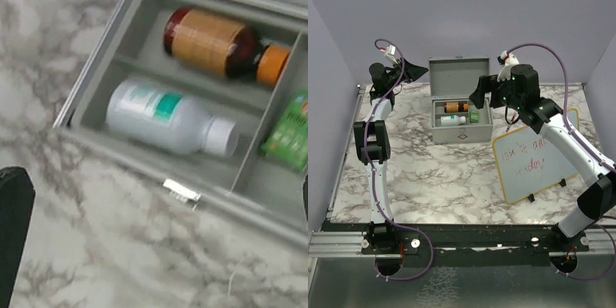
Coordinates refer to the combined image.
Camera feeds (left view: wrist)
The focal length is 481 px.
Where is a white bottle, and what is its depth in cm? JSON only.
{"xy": [158, 120], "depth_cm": 36.7}
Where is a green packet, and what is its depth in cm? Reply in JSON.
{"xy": [301, 130], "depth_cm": 35.7}
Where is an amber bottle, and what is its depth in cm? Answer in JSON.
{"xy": [215, 43], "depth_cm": 37.7}
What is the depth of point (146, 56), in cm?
43.4
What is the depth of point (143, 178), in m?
0.483
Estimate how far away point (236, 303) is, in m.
0.420
